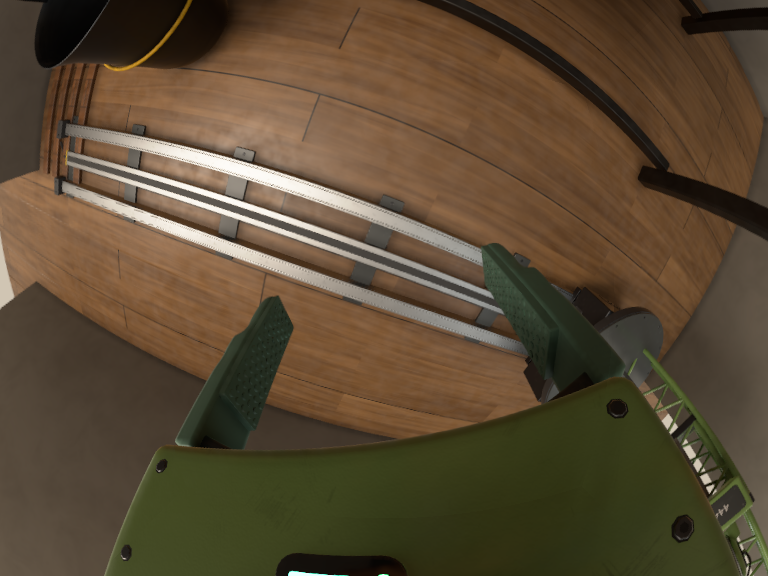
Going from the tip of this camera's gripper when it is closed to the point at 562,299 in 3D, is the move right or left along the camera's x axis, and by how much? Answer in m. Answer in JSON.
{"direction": "right", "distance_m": 0.059}

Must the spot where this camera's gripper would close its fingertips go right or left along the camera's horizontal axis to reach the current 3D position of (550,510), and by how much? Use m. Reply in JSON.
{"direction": "right", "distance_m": 0.024}

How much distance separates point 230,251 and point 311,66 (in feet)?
1.77

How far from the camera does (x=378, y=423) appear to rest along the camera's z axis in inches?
45.13

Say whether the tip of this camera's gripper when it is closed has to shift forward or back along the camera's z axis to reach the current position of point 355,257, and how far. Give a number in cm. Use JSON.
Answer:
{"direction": "forward", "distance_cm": 62.6}

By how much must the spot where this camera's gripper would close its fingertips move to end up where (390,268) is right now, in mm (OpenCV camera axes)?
(19, -53, 641)

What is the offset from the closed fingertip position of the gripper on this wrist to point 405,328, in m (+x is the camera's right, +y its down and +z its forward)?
(0.069, 0.126, 0.766)

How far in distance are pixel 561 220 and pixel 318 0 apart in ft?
2.97

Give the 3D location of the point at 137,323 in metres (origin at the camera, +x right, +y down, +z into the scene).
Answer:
(-1.031, 0.148, 0.917)

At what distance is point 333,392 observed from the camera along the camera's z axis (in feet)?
3.46

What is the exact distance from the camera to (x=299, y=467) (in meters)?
0.04

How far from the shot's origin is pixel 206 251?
0.78 metres

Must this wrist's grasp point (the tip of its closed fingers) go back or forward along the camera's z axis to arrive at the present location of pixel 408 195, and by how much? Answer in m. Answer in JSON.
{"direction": "forward", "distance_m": 0.575}

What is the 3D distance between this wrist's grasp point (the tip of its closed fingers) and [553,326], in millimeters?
88

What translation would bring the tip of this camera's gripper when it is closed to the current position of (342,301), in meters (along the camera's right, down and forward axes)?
(-0.122, 0.039, 0.719)

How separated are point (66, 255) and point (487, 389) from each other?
1949mm

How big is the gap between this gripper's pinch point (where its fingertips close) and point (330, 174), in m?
0.63

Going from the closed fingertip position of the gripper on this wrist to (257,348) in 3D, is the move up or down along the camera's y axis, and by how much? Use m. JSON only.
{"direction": "down", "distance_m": 0.025}

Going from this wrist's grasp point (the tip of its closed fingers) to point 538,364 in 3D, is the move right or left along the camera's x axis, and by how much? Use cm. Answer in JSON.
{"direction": "right", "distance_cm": 5.4}

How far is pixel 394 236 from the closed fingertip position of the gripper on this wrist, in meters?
0.64
